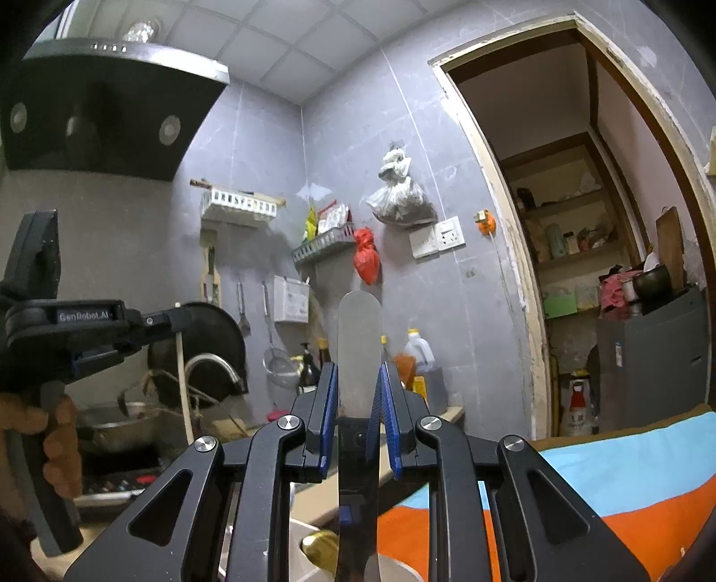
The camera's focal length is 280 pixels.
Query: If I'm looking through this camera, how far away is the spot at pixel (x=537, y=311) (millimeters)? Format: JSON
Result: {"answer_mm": 608}
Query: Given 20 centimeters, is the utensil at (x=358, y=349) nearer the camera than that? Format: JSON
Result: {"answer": true}
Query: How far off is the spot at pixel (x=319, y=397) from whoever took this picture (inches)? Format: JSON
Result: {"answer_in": 3.8}
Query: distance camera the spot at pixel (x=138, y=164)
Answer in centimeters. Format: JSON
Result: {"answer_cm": 56.7}
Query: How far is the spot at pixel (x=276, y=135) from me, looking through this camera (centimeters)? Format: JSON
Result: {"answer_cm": 112.1}
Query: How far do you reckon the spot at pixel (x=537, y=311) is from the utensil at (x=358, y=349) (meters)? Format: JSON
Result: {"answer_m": 0.679}
